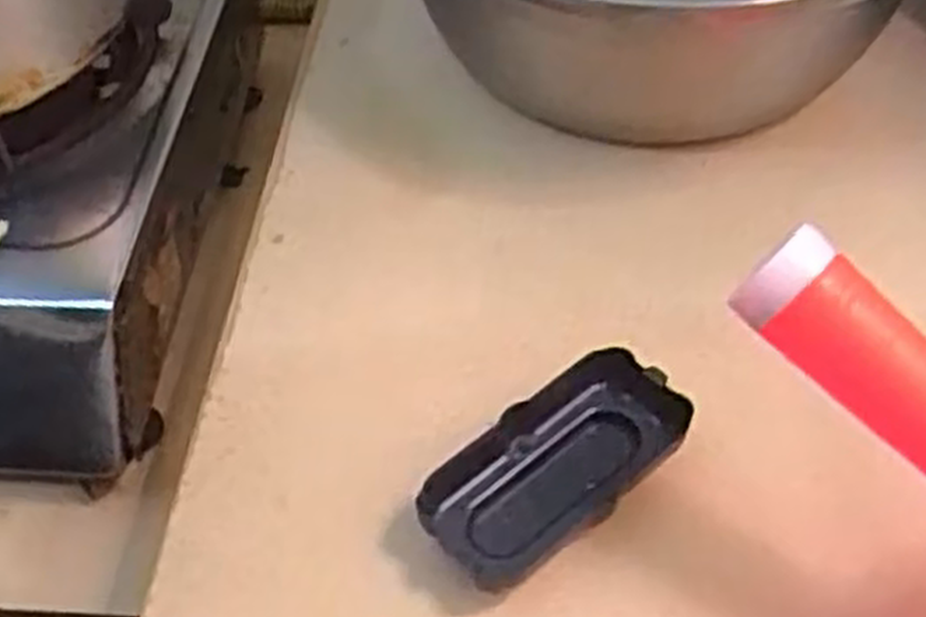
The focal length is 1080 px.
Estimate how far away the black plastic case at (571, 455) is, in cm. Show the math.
Edges: (447, 555), (663, 374)
Physical size ≈ 11.1 cm
Apparent size = √((663 - 447)² + (555 - 374)²) = 282 px
Depth = focal length × physical size / apparent size = 1080 × 11.1 / 282 = 42.5 cm
